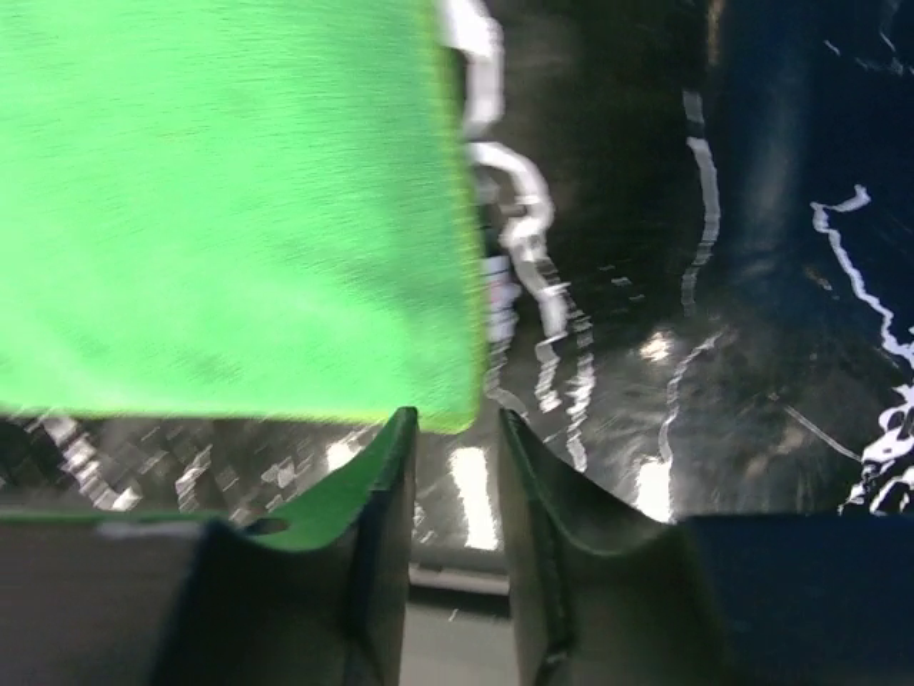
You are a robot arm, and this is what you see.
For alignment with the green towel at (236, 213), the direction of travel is left.
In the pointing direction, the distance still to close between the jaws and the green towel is 0.063 m.
